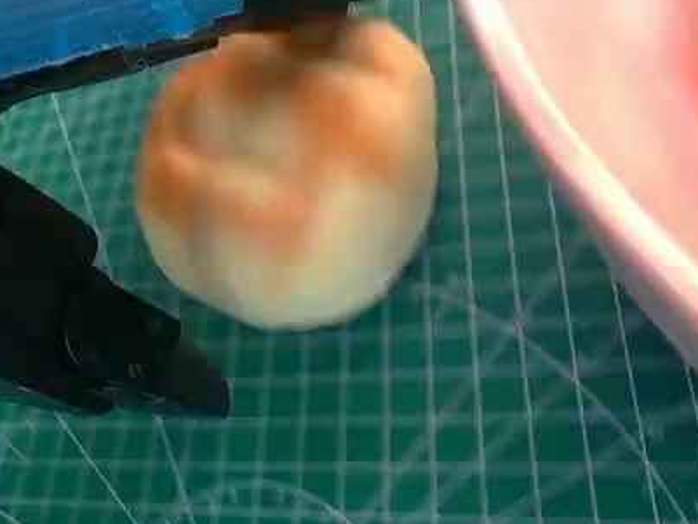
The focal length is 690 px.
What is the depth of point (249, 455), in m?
0.155
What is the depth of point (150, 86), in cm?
23.5
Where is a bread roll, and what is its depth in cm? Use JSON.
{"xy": [288, 185], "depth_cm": 13.7}
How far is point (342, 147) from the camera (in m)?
0.136
